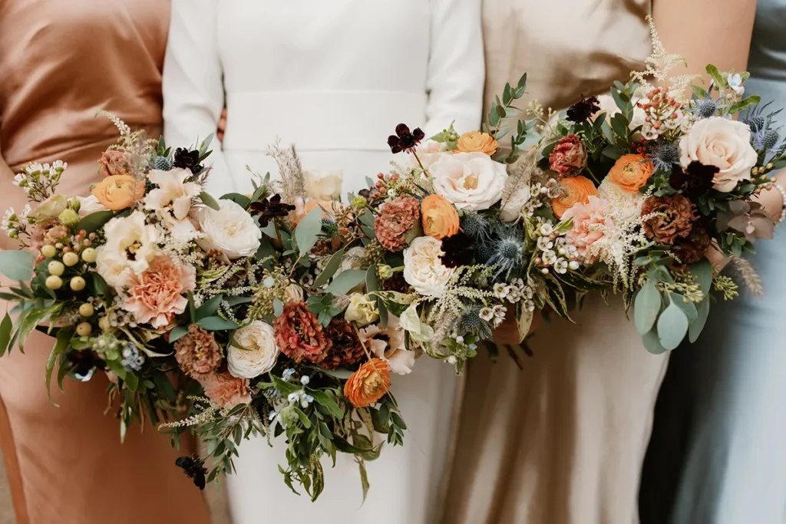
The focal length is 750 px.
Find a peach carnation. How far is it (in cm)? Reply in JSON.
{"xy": [160, 291], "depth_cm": 76.2}
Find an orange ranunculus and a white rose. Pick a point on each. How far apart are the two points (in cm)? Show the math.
Orange ranunculus: pixel (119, 192), depth ≈ 77.9 cm
White rose: pixel (720, 150), depth ≈ 74.3 cm
Gap across the image ≈ 60.9 cm
Depth gap = 77.9 - 74.3 = 3.6 cm
Distance = sqrt(gap across the image^2 + depth gap^2) = sqrt(60.9^2 + 3.6^2) = 61.0 cm
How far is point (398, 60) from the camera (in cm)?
97.1
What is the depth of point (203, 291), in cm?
81.0
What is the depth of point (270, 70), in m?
0.972
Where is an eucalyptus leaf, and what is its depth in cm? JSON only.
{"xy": [647, 306], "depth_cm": 76.4}
